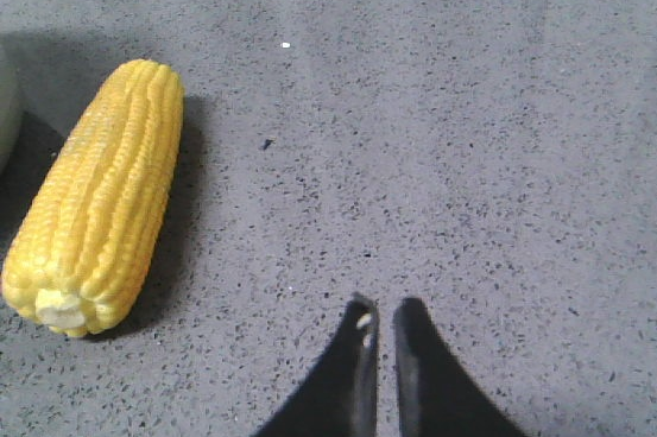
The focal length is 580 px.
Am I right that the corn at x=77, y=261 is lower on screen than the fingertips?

no

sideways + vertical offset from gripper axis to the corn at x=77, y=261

11.0cm to the left, 3.1cm down

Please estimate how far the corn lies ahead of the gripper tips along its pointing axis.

approximately 9.2cm

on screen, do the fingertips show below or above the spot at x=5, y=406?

above

